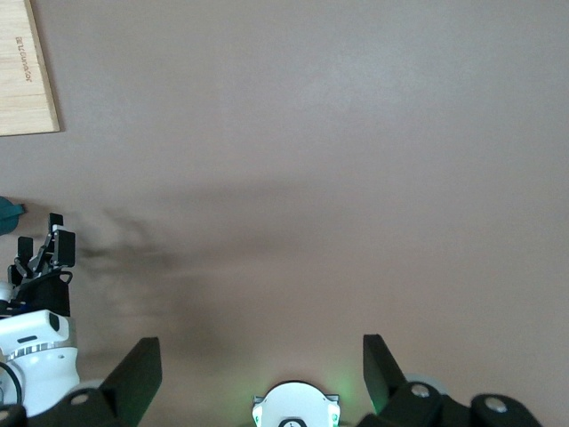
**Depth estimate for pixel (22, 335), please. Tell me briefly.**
Maybe 0.418 m.

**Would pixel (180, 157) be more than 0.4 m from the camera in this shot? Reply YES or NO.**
YES.

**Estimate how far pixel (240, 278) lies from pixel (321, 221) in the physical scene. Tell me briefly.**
Somewhere around 0.197 m.

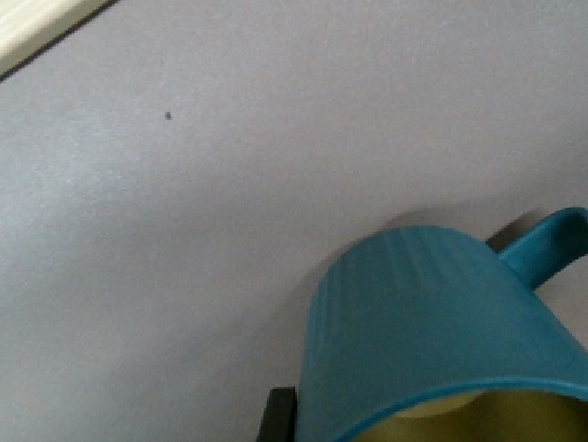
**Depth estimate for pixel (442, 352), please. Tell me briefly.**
Maybe 0.108 m.

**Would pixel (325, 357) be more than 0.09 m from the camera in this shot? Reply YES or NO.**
YES.

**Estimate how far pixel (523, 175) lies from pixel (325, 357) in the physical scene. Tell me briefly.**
Somewhere around 0.102 m.

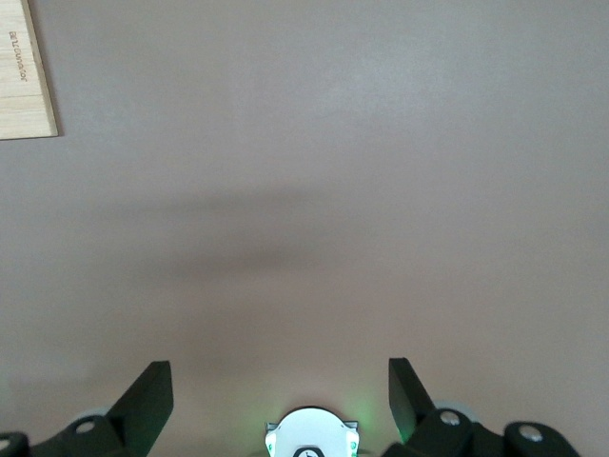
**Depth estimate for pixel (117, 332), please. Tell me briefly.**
Maybe 0.709 m.

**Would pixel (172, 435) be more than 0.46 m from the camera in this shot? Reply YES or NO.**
YES.

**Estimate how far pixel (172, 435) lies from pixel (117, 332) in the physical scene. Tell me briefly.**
Somewhere around 0.257 m.

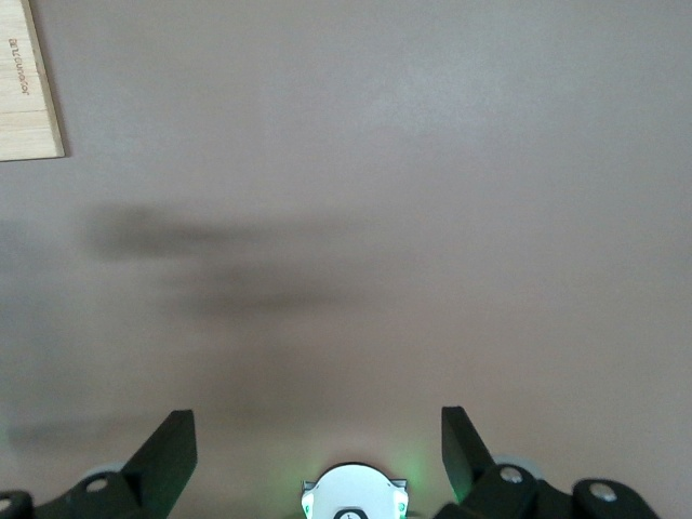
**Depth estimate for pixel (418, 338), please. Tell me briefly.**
Maybe 0.673 m.

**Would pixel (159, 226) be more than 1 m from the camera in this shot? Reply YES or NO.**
NO.

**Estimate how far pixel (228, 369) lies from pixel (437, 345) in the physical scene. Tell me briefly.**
Somewhere around 0.348 m.

